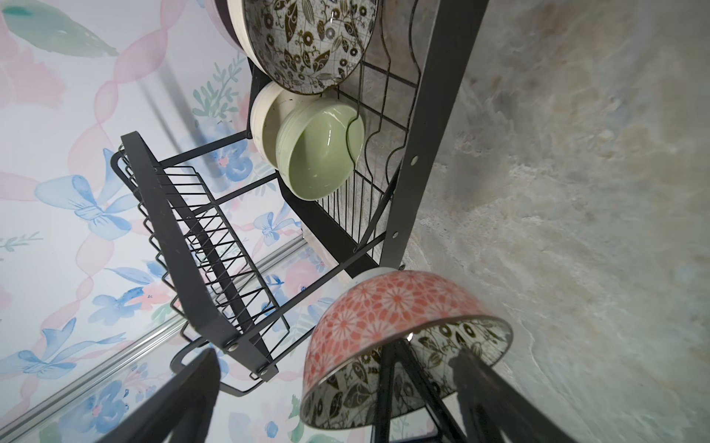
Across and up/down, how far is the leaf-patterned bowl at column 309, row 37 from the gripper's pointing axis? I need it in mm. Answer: 33 millimetres to the left, 131 millimetres up
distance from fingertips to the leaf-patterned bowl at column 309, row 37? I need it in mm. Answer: 272 millimetres
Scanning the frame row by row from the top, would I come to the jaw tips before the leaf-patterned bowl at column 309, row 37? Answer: no
